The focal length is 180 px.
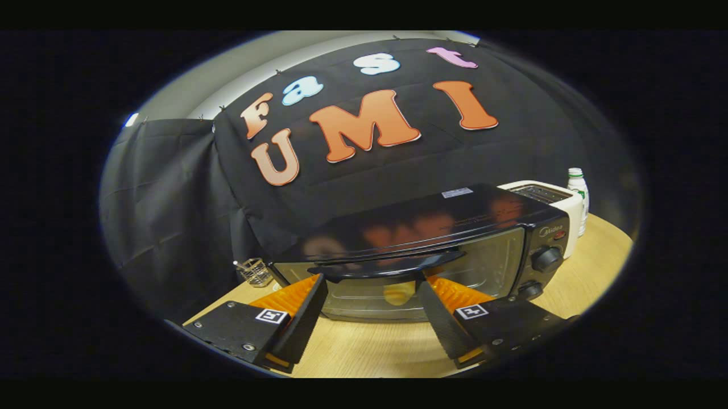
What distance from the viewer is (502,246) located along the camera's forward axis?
139mm

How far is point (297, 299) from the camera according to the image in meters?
0.098

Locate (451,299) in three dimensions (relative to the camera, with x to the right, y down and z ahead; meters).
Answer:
(0.051, 0.066, 0.092)

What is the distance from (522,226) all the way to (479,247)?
5.1cm

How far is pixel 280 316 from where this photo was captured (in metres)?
0.067

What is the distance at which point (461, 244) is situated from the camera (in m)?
0.150

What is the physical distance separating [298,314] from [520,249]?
195mm

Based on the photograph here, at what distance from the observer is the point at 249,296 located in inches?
18.63

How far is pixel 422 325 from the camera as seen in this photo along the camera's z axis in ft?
0.709

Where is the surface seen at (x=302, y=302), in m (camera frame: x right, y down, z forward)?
(-0.042, 0.068, 0.095)

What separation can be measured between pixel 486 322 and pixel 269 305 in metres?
0.118

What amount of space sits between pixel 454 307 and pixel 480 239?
0.285 ft

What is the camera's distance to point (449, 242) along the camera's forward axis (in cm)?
15.7

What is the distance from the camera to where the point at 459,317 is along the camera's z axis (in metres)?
0.067

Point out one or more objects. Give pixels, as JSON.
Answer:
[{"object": "white slot toaster", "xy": [560, 199]}, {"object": "wooden table", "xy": [375, 347]}, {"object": "dark handle bar", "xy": [392, 268]}, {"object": "small wire holder", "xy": [255, 271]}, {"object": "black toaster oven", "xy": [432, 226]}]
